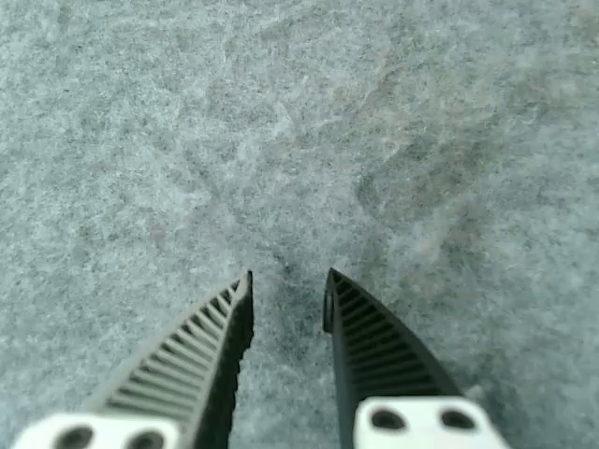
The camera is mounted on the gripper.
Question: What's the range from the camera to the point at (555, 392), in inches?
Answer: 5.2 inches

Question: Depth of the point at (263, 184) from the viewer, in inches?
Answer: 6.2 inches

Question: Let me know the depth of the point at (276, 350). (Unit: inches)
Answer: 5.6 inches

